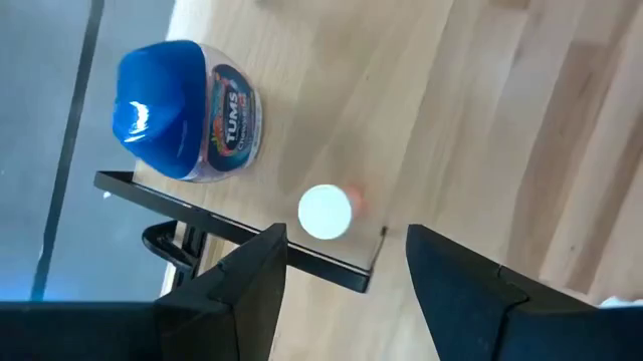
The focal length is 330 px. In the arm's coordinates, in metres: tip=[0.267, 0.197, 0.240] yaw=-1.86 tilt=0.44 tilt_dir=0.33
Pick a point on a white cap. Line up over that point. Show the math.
White cap: at (325, 202)
Where the gripper would land: (383, 214)
Error right in the image ≈ -0.022 m
Error up in the image ≈ 0.010 m
Image right, in the arm's axes = (cos(yaw), sin(yaw)) = (cos(-1.86), sin(-1.86)) = (-0.285, -0.958)
Image up, in the arm's axes = (-sin(yaw), cos(yaw)) = (0.958, -0.285)
Move = error right × image right + error up × image up = -0.022 × (-0.285, -0.958) + 0.010 × (0.958, -0.285) = (0.016, 0.018) m
Goal = tip + move = (0.267, 0.197) + (0.016, 0.018) = (0.283, 0.215) m
Distance to move = √(0.016² + 0.018²) = 0.024 m
Lined up before the move (within 0.02 m)? 0.024 ≥ 0.02, so no
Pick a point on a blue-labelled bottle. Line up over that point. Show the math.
Blue-labelled bottle: at (186, 124)
Where the gripper would land: (383, 214)
Error right in the image ≈ -0.079 m
Error up in the image ≈ 0.046 m
Image right, in the arm's axes = (cos(yaw), sin(yaw)) = (cos(-1.86), sin(-1.86)) = (-0.285, -0.958)
Image up, in the arm's axes = (-sin(yaw), cos(yaw)) = (0.958, -0.285)
Move = error right × image right + error up × image up = -0.079 × (-0.285, -0.958) + 0.046 × (0.958, -0.285) = (0.067, 0.063) m
Goal = tip + move = (0.267, 0.197) + (0.067, 0.063) = (0.334, 0.260) m
Distance to move = √(0.067² + 0.063²) = 0.092 m
Lined up before the move (within 0.02 m)? 0.092 ≥ 0.02, so no
